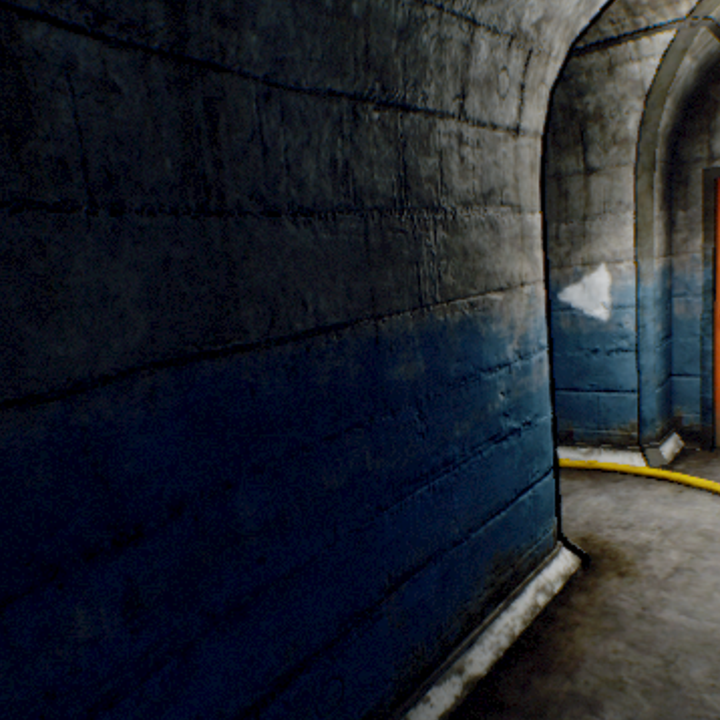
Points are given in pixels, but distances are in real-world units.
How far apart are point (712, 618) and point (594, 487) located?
5.99 feet

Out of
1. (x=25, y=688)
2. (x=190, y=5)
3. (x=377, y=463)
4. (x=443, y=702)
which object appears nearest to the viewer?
(x=25, y=688)

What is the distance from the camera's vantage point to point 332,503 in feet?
6.55

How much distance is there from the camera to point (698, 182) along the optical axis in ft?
15.9

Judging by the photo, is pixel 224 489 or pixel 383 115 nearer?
pixel 224 489

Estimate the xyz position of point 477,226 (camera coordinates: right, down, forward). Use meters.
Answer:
(0.50, -0.54, 2.70)

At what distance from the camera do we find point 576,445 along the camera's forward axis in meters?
5.17

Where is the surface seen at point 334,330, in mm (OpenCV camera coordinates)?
(-71, -79, 2026)

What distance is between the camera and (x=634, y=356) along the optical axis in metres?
4.79

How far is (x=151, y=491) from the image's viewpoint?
1463mm

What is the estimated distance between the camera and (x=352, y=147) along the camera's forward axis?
6.88 feet

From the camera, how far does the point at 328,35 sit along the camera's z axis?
1961mm

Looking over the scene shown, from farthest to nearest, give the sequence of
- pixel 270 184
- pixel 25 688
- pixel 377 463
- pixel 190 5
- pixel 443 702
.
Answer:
pixel 443 702 > pixel 377 463 > pixel 270 184 > pixel 190 5 > pixel 25 688

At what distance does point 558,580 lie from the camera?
3.22m

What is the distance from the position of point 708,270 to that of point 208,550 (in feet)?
15.2

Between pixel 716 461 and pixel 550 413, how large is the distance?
2382 millimetres

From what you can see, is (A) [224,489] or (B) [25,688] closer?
(B) [25,688]

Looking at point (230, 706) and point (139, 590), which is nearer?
point (139, 590)

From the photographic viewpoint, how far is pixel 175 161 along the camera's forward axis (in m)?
1.58

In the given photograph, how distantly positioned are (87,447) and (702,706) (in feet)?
7.77

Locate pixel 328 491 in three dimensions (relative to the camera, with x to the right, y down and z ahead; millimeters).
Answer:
(-92, 418, 1984)

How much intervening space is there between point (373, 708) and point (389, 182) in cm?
182

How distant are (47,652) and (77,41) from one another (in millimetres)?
1182
